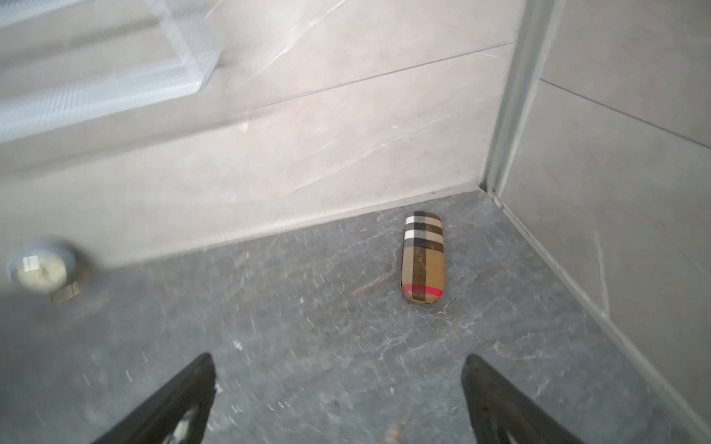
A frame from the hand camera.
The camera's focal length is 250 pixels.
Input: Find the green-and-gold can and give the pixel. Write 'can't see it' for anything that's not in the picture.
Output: can't see it
Input: Point to a plaid case, then give the depth in cm. Write 'can't see it' for anything that's not in the picture.
Output: 423,257, 36 cm
